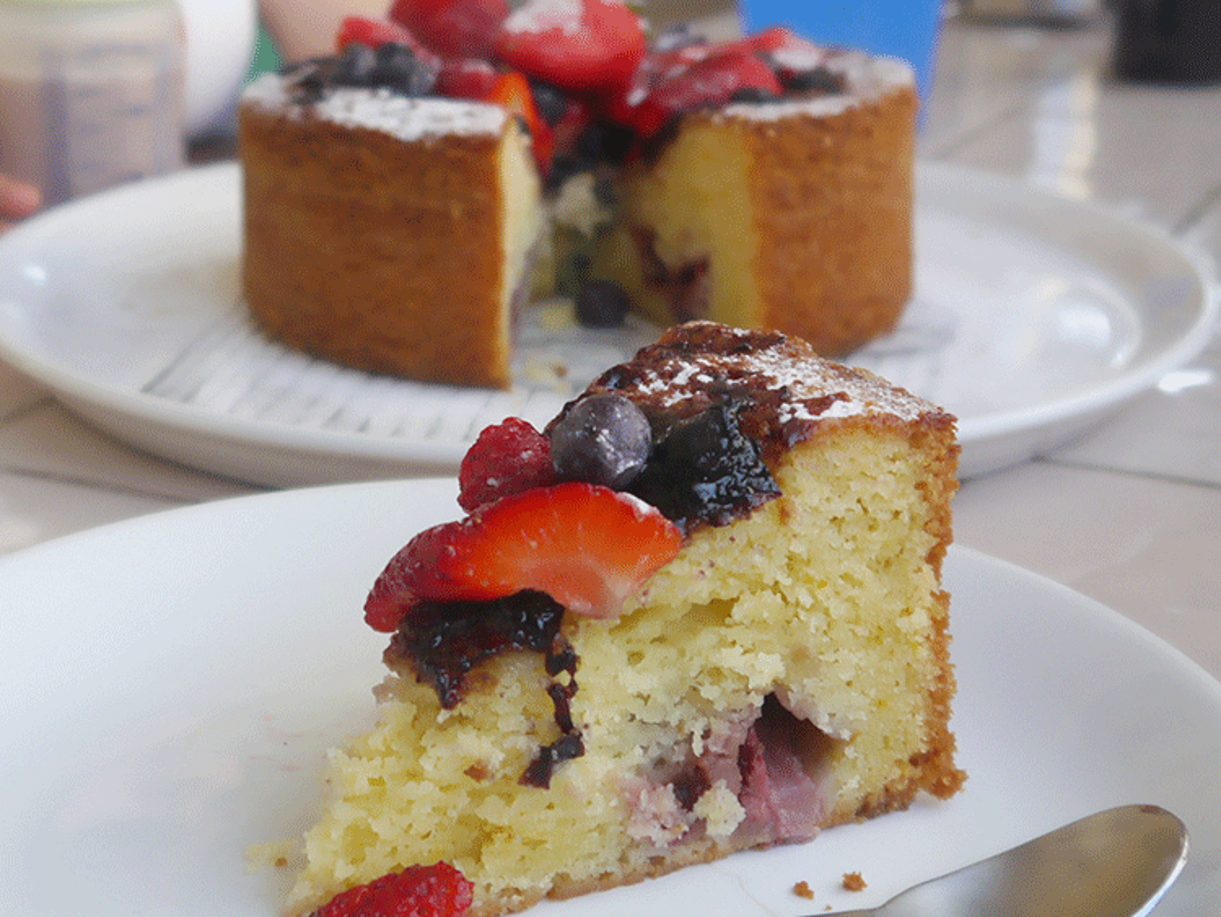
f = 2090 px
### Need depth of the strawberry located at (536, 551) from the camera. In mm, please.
About 245 mm

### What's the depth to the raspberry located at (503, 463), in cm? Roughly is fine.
About 26 cm

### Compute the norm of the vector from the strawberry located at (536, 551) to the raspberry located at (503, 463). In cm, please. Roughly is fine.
About 2 cm

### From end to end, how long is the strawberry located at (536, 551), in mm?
About 36 mm

